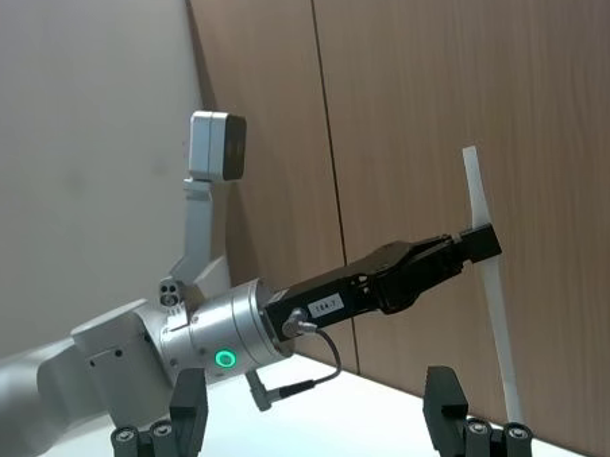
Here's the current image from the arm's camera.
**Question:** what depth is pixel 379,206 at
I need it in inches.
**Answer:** 26.8 inches, roughly.

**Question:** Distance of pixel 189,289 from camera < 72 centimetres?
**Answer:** yes

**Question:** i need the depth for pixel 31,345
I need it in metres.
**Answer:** Close to 0.817 metres.

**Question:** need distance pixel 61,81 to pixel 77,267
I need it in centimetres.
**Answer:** Close to 29.9 centimetres.

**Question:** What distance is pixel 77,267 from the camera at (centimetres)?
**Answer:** Depth: 86.1 centimetres.

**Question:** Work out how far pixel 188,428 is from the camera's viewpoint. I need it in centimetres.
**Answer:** 14.8 centimetres or so.

